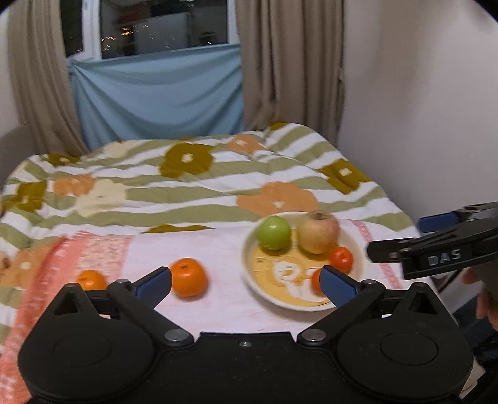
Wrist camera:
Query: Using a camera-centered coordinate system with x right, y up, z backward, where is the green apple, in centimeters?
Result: [4.4, -2.5, -36.3]
